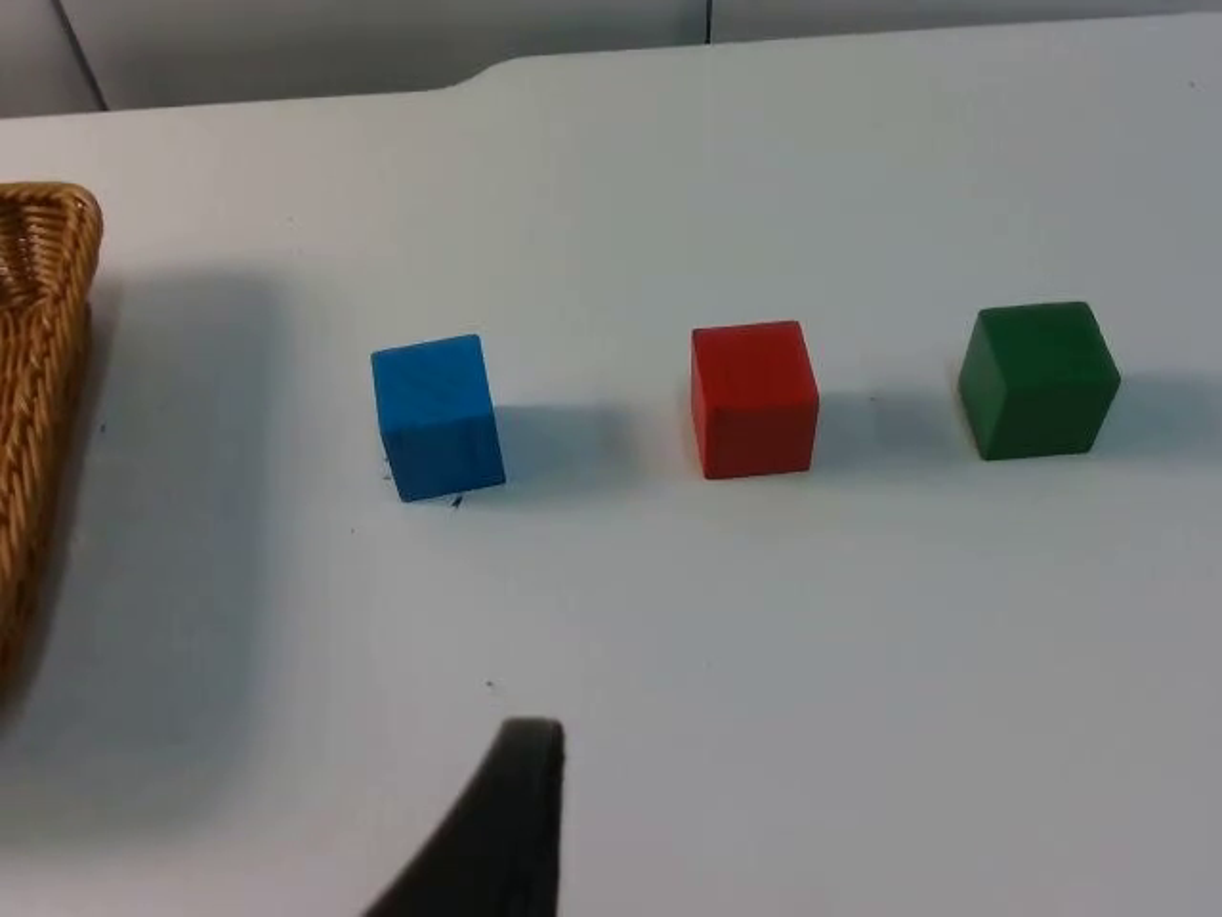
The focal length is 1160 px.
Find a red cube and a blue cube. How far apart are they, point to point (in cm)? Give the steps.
Red cube: at (753, 396), depth ≈ 48.7 cm
Blue cube: at (436, 417), depth ≈ 48.8 cm
Difference in the image plane ≈ 13.3 cm
Depth difference = 48.8 - 48.7 = 0.1 cm
Straight-line distance = √(difference in the image plane² + depth difference²) = √(13.3² + 0.1²) = 13.3 cm
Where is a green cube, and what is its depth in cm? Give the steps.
Position in the image: (1037, 377)
Opposite edges: (957, 387), (1119, 373)
Apparent size = √((1119 - 957)² + (387 - 373)²) = 163 px
Physical size ≈ 7.3 cm
Distance from the camera = focal length × physical size / apparent size = 1160 × 7.3 / 163 = 52.0 cm
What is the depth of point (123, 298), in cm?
60.6
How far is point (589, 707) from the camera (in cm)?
45.6
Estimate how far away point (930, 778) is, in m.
0.433
